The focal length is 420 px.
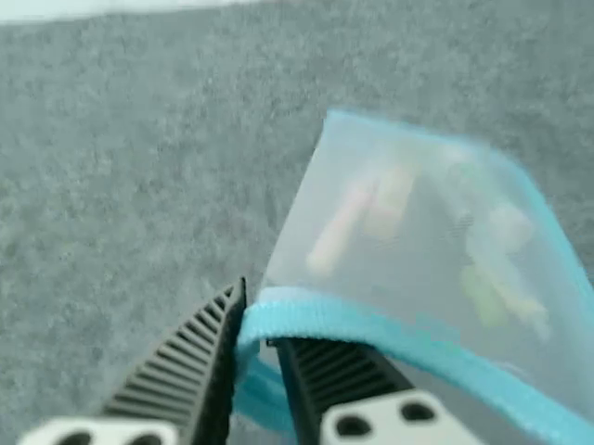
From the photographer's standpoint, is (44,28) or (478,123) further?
(44,28)

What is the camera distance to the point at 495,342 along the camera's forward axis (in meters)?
0.18

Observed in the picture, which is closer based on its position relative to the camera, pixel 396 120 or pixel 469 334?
pixel 469 334

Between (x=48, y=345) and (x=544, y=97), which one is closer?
(x=48, y=345)

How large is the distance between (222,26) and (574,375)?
300 mm

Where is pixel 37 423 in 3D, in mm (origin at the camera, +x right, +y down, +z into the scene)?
(-115, 88, 186)

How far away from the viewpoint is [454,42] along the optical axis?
28.7cm

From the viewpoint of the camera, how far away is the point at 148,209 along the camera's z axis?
233 millimetres

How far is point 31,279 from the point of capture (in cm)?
21.6

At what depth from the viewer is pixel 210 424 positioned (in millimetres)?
84

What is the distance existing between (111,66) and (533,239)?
0.919 ft

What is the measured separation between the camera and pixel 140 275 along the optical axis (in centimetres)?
21.6

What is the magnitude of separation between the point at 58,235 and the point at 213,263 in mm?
87

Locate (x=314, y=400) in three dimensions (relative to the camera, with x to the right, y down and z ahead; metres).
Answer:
(0.003, 0.033, 0.079)

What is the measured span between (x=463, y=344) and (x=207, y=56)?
24.3 cm

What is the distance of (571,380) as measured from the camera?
0.563 ft

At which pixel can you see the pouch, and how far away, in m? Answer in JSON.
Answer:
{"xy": [417, 269], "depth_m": 0.196}

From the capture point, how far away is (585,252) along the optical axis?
213mm
